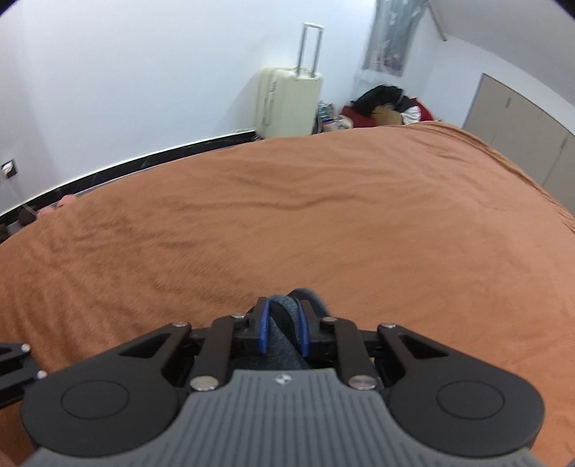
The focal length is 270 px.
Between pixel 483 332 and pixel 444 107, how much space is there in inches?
144.29

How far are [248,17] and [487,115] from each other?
300.6 centimetres

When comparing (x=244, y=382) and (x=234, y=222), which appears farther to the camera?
(x=234, y=222)

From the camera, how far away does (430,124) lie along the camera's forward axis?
88.4 cm

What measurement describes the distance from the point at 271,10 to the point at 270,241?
1642mm

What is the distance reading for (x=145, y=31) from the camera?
88.0 cm

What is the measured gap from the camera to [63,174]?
3.503 ft

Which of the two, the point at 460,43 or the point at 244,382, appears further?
the point at 460,43

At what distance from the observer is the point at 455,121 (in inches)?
108.61

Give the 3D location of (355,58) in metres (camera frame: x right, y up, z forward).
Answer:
(0.593, 1.559, 1.856)

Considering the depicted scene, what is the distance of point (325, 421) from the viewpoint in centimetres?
4.8

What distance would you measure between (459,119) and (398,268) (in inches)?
140.78

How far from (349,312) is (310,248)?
89 mm

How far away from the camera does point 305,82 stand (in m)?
1.43

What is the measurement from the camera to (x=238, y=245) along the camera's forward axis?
0.29 meters

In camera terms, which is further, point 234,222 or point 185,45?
point 185,45

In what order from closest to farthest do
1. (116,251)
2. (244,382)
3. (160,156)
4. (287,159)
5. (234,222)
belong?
(244,382), (116,251), (234,222), (287,159), (160,156)

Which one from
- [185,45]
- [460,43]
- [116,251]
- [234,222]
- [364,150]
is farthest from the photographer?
[460,43]

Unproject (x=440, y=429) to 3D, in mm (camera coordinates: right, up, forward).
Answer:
(35, -42, 43)

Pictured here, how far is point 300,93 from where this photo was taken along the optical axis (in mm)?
1480

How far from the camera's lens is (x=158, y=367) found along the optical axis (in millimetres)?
63

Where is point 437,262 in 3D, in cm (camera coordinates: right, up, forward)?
(21.2, -2.8, 33.6)

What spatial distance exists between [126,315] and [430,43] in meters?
3.78
